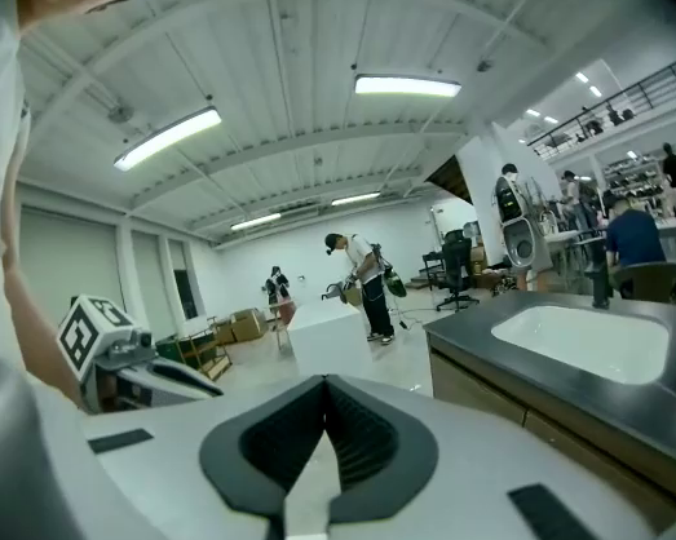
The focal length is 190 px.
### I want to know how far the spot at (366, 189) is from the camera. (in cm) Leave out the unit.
452.6

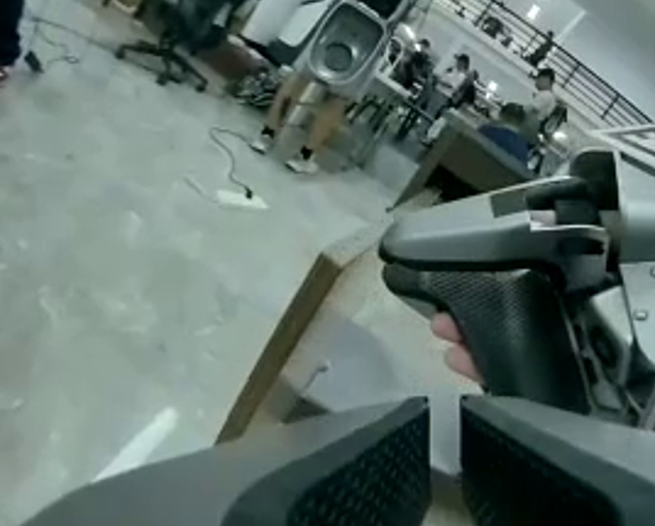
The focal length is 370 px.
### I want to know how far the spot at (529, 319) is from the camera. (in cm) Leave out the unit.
15.5

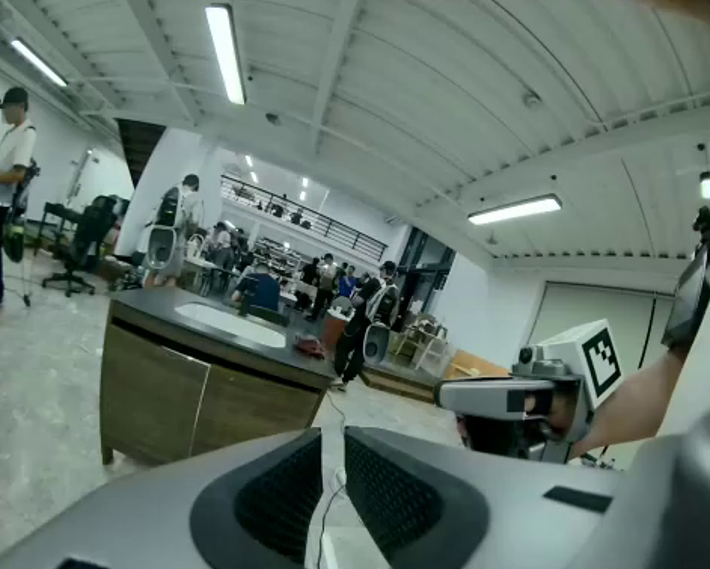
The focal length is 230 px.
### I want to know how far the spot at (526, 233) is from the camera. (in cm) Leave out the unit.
306.3

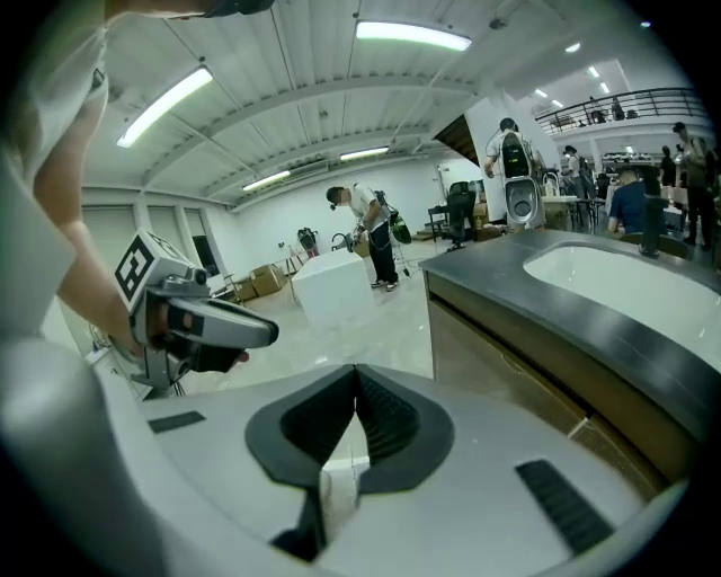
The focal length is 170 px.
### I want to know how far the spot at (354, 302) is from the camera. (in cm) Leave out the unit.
178.7

